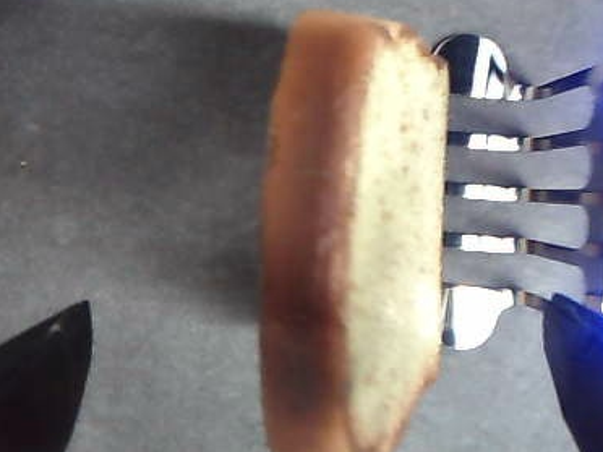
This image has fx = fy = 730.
**how far till the fingertips are even with the point seen at (534, 191)
(in cm)**
roughly 14.9 centimeters

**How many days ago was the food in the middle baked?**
Can't tell from the photo.

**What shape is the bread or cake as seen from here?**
It is long and narrow, like an upright block with a tapered lower end.

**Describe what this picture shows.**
A piece of bread or cake with a brown crust is on a dark grey surface, next to a shiny metal object with several prongs, and dark gripper tips show at the edges.

**Give the straight-line distance between the slice seen at (347, 247) and the tool tip. (in cm)**
roughly 3.1 centimeters

